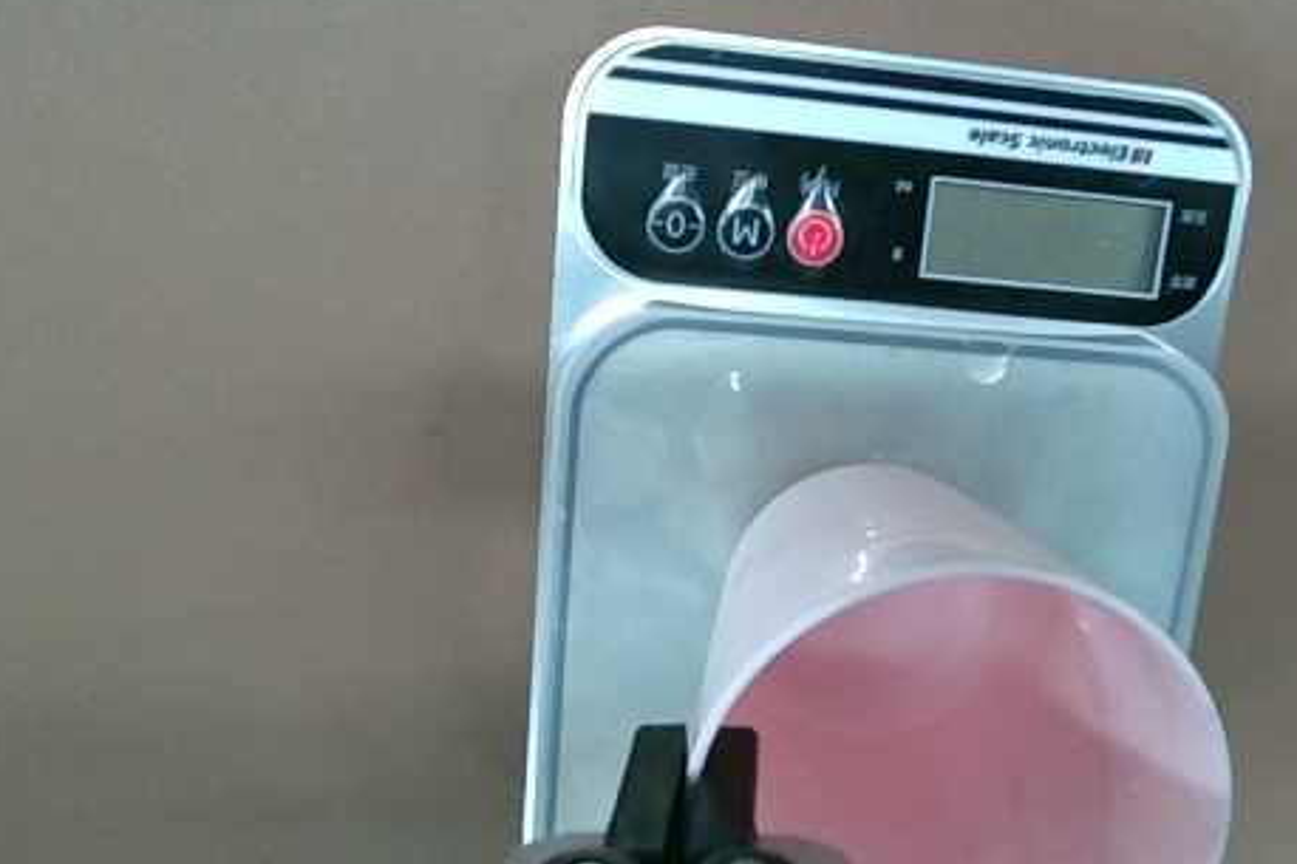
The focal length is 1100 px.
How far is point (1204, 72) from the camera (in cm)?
25.1
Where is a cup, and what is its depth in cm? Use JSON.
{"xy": [969, 715], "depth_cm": 21.4}
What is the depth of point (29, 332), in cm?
23.3
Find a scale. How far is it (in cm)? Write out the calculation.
Pixel: (952, 270)
Opposite edges: (547, 430), (1220, 471)
Size in the image = √((1220 - 547)² + (471 - 430)²) = 674 px
True size ≈ 14.4 cm
Depth = focal length · true size / size in the image = 1100 · 14.4 / 674 = 23.5 cm
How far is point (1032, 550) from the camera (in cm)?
16.4
